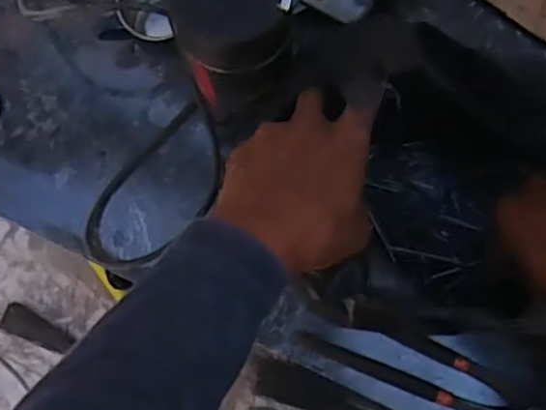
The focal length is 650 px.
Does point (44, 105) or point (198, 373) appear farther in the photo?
point (44, 105)

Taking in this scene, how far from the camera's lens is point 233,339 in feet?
0.941

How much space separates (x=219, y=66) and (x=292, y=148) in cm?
8.0

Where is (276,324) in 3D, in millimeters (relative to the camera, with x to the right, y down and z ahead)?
(4, 100, 545)

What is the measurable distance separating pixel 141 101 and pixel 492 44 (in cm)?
32.2

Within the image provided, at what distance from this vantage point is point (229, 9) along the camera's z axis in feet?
1.220

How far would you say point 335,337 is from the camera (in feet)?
1.783

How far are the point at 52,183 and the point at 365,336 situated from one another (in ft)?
0.974

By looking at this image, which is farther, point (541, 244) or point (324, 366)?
point (324, 366)

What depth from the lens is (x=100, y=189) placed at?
57.2 centimetres

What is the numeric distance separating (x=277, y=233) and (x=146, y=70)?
334 mm

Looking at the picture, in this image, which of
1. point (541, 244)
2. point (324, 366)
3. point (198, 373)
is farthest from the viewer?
point (324, 366)

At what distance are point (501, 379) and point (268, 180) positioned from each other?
0.311m

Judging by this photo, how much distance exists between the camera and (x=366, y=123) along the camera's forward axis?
359mm

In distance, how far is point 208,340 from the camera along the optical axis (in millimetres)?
278

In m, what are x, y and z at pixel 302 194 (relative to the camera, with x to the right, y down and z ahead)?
(0.015, -0.005, 0.326)

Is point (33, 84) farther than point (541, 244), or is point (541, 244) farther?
point (33, 84)

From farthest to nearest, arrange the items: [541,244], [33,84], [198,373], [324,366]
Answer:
[33,84] > [324,366] > [541,244] > [198,373]

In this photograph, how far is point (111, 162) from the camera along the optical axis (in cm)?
57.7

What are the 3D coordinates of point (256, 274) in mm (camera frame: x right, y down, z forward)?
(-7, 31, 294)

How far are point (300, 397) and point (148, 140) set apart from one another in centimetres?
85.5

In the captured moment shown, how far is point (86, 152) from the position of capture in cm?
58.0

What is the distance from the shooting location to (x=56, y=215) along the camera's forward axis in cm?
56.7
